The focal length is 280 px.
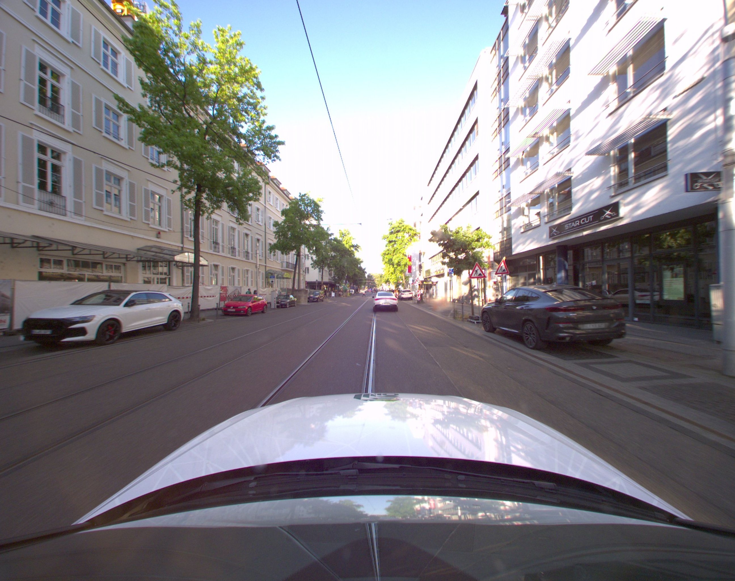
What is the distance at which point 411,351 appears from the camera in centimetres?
678

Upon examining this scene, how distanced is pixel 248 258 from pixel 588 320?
30727 millimetres

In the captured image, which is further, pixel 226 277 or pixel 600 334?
pixel 226 277

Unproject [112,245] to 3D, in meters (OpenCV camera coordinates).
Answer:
(-13.92, -2.29, 14.69)

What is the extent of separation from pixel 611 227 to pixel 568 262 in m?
4.01

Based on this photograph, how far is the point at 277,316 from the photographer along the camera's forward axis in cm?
1711

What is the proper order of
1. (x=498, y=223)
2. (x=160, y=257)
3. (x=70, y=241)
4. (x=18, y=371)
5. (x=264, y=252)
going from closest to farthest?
1. (x=18, y=371)
2. (x=70, y=241)
3. (x=160, y=257)
4. (x=498, y=223)
5. (x=264, y=252)

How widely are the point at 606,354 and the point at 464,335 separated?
377cm

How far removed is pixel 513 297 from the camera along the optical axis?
8528 millimetres

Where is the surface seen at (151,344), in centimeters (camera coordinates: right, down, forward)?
(-676, 168, 839)

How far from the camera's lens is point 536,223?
15573mm

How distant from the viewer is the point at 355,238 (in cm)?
6957

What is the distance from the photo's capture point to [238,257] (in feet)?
92.2

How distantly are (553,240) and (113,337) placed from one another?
18558 mm

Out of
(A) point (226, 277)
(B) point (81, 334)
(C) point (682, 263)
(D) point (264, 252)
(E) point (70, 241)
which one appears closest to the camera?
(B) point (81, 334)

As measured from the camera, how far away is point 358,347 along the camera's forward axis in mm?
7390

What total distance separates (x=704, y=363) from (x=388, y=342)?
651cm

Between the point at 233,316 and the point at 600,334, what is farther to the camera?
the point at 233,316

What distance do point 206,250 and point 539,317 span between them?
954 inches

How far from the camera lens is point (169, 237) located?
18841mm

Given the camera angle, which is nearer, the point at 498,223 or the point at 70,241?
the point at 70,241

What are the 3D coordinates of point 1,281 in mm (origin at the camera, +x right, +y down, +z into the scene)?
(-13186, -266, 9779)

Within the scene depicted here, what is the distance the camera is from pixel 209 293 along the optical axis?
21742 mm
